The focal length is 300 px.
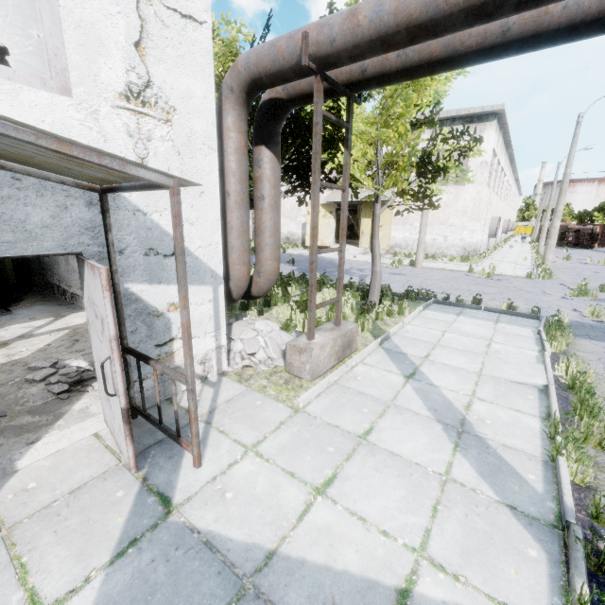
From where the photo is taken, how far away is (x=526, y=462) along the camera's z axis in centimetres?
357

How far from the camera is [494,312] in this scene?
9.64 meters

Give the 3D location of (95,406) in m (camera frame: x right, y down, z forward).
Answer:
(-2.94, 1.47, 4.29)

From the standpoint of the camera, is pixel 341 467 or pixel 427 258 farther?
pixel 427 258

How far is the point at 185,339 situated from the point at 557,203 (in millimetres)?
23958

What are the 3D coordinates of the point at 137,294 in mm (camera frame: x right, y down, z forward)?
(-2205, -107, 4043)

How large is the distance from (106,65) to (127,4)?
2.51 ft

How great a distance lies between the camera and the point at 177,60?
3945mm

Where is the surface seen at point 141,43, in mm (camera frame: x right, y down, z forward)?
(-1905, -3068, 3576)

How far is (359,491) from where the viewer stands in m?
3.15

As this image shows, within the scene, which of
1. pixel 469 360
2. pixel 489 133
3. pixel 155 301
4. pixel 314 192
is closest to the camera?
pixel 155 301

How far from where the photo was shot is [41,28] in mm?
2967

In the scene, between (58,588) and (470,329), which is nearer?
(58,588)

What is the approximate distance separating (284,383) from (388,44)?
4995 mm

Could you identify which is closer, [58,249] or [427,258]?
[58,249]

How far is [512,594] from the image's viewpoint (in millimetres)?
2299

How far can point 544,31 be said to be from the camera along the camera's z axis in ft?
11.6

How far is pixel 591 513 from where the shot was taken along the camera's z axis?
2883 mm

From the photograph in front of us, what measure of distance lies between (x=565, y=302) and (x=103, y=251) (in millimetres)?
14142

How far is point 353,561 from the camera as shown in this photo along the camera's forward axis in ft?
8.18

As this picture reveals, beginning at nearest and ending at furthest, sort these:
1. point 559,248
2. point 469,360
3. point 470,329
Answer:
1. point 469,360
2. point 470,329
3. point 559,248

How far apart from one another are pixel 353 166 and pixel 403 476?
710 centimetres

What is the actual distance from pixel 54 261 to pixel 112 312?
30.2ft
